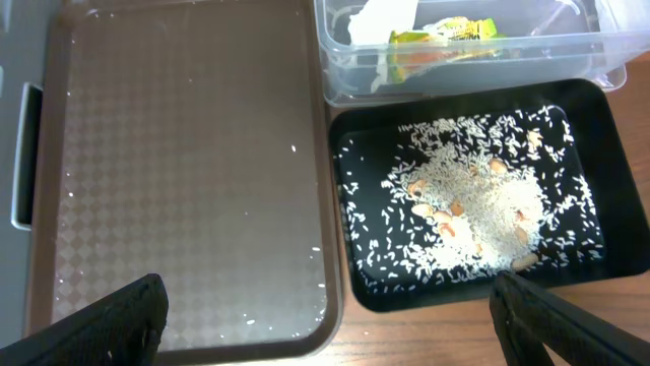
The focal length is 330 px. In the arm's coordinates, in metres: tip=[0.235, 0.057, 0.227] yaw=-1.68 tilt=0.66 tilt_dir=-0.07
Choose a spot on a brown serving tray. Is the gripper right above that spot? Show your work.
Brown serving tray: at (184, 191)
Where the gripper would land: (328, 272)
Offset right in the picture ≈ -0.150 m
Offset up in the picture ≈ 0.078 m
Picture right, in the arm's axes = (cos(yaw), sin(yaw)) = (cos(-1.68), sin(-1.68)) = (-0.109, -0.994)
Picture up, in the arm's axes = (-sin(yaw), cos(yaw)) = (0.994, -0.109)
Move = offset right × picture right + offset up × picture up = -0.150 × (-0.109, -0.994) + 0.078 × (0.994, -0.109) = (0.094, 0.141) m
Goal = tip + move = (0.235, 0.057) + (0.094, 0.141) = (0.329, 0.198) m
Length of the move = √(0.094² + 0.141²) = 0.169 m
Lined up (within 0.02 m)? 0.169 ≥ 0.02, so no
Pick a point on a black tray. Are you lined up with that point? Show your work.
Black tray: at (364, 126)
Where the gripper would land: (328, 272)
Offset right in the picture ≈ 0.036 m
Offset up in the picture ≈ 0.148 m
Picture right, in the arm's axes = (cos(yaw), sin(yaw)) = (cos(-1.68), sin(-1.68)) = (-0.109, -0.994)
Picture up, in the arm's axes = (-sin(yaw), cos(yaw)) = (0.994, -0.109)
Move = offset right × picture right + offset up × picture up = 0.036 × (-0.109, -0.994) + 0.148 × (0.994, -0.109) = (0.143, -0.052) m
Goal = tip + move = (0.235, 0.057) + (0.143, -0.052) = (0.378, 0.005) m
Length of the move = √(0.143² + (-0.052)²) = 0.152 m
Lined up (within 0.02 m)? 0.152 ≥ 0.02, so no
